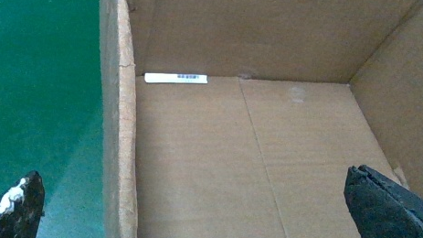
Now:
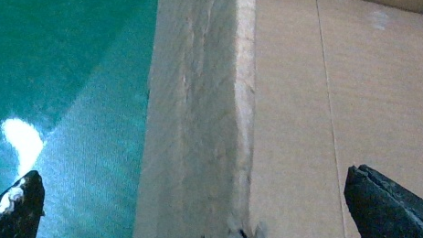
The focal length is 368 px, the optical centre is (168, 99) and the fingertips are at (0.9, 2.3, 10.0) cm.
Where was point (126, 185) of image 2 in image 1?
out of view
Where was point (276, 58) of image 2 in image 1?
[214, 145]
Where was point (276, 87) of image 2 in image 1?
[218, 171]
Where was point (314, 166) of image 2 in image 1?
[265, 235]
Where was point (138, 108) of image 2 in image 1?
[99, 213]
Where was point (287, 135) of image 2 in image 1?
[236, 212]
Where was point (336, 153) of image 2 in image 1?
[282, 220]
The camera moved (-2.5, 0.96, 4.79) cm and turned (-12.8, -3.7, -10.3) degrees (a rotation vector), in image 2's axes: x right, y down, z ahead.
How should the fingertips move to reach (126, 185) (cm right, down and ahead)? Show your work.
In image 1: out of view, so can't triangulate
Depth by eye ≈ 26.6 cm
Right of the camera = (x - centre x) * depth / focal length = (126 - 168) * 26.6 / 368 = -3.0 cm
Down from the camera = (y - centre y) * depth / focal length = (185 - 99) * 26.6 / 368 = 6.2 cm
Offset = (right, down, depth) - fingertips = (-3.0, 6.2, 26.6) - (0.9, 2.3, 10.0) = (-3.9, 3.9, 16.6) cm
Between the fingers? no
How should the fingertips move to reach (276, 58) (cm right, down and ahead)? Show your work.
In image 1: (214, 145)
Lens distortion: small
With the camera's turn undone = (214, 145) rotated by (12.8, 3.7, 10.3) degrees = (236, 73)
Parallax in x = 236 - 276 = -40 px
Pixels from centre = 236 - 168 = 68 px
Depth = (focal length * move right - pixels from centre * move ahead) / parallax = (368 * (-2.5) - 68 * 4.79) / (-40) = (-920 - 325.72) / (-40) = -1245.72 / (-40) = 31.1 cm
Right of the camera = (x - centre x) * depth / focal length = (276 - 168) * 31.1 / 368 = 9.1 cm
Down from the camera = (y - centre y) * depth / focal length = (58 - 99) * 31.1 / 368 = -3.5 cm
Offset = (right, down, depth) - fingertips = (9.1, -3.5, 31.1) - (0.9, 2.3, 10.0) = (8.2, -5.8, 21.1) cm
Between the fingers? no
